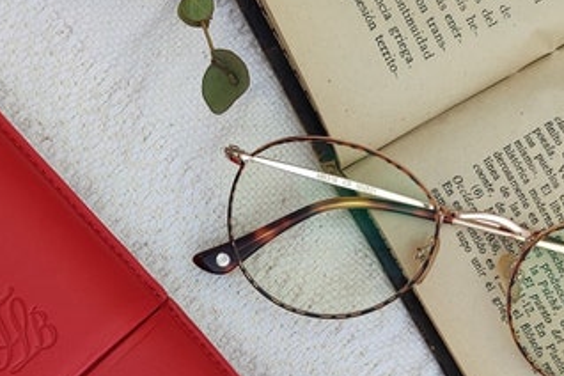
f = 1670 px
- From the image, estimate how long the nose bridge of glasses at [488, 224] really is. (in cm) Use a full sentence.
- The longest visible dimension of the nose bridge of glasses at [488, 224] is 2 centimeters.
